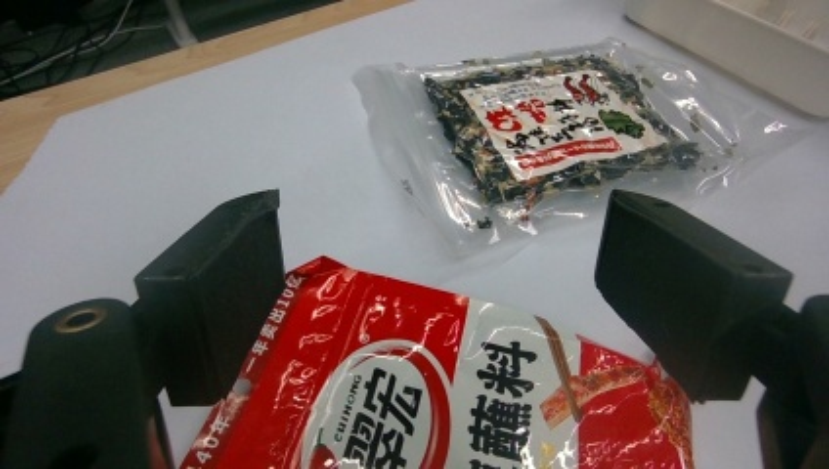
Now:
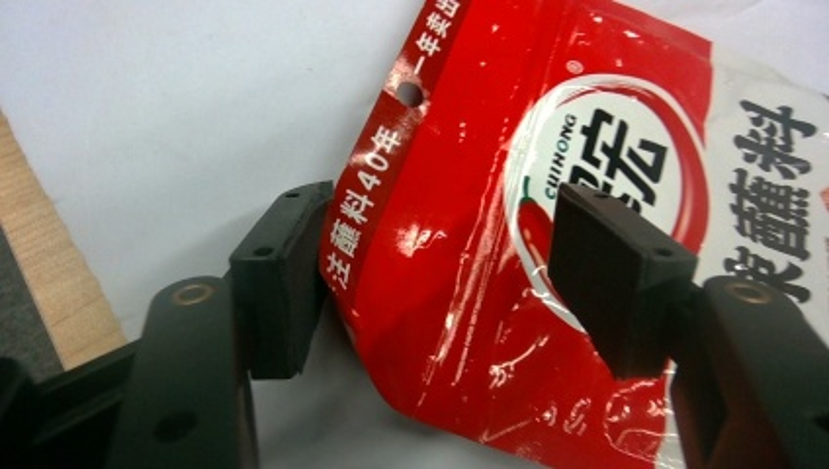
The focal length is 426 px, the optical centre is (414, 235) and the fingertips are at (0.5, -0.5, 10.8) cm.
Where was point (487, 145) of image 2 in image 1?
[296, 409]
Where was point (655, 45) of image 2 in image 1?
[424, 311]
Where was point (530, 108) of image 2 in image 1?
[330, 375]
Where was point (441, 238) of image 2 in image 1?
out of view
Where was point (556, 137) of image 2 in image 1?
[346, 393]
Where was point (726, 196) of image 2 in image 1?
[467, 419]
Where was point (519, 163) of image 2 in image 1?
[317, 418]
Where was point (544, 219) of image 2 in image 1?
[331, 459]
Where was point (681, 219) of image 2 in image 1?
[430, 444]
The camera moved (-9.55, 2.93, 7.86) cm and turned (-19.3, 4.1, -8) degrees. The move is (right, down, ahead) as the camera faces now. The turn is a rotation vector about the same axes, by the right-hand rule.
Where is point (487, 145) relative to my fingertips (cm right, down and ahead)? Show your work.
Same point in image 1: (296, 409)
Lens distortion: small
Corrected for the turn = (296, 409) rotated by (19.3, -4.1, 8) degrees = (259, 240)
Parallax in x = 259 - 487 = -228 px
Pixels from centre = 259 - 414 = -155 px
Depth = (focal length × move right - pixels from centre × move ahead) / parallax = (426 × (-9.55) - (-155) × 7.86) / (-228) = (-4068.3 - (-1218.3)) / (-228) = -2850 / (-228) = 12.5 cm
Right of the camera = (x - centre x) × depth / focal length = (487 - 414) × 12.5 / 426 = 2.1 cm
Down from the camera = (y - centre y) × depth / focal length = (145 - 235) × 12.5 / 426 = -2.6 cm
From the fingertips = (right, down, depth) - fingertips = (2.1, -2.6, 12.5) - (0.5, -0.5, 10.8) = (1.6, -2.1, 1.7) cm
Between the fingers? no
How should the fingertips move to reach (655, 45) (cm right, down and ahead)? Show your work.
Same point in image 1: (424, 311)
Lens distortion: small
Corrected for the turn = (424, 311) rotated by (19.3, -4.1, 8) degrees = (393, 165)
Parallax in x = 393 - 655 = -262 px
Pixels from centre = 393 - 414 = -21 px
Depth = (focal length × move right - pixels from centre × move ahead) / parallax = (426 × (-9.55) - (-21) × 7.86) / (-262) = (-4068.3 - (-165.06)) / (-262) = -3903.24 / (-262) = 14.9 cm
Right of the camera = (x - centre x) × depth / focal length = (655 - 414) × 14.9 / 426 = 8.4 cm
Down from the camera = (y - centre y) × depth / focal length = (45 - 235) × 14.9 / 426 = -6.6 cm
From the fingertips = (right, down, depth) - fingertips = (8.4, -6.6, 14.9) - (0.5, -0.5, 10.8) = (7.9, -6.1, 4.1) cm
Between the fingers? no
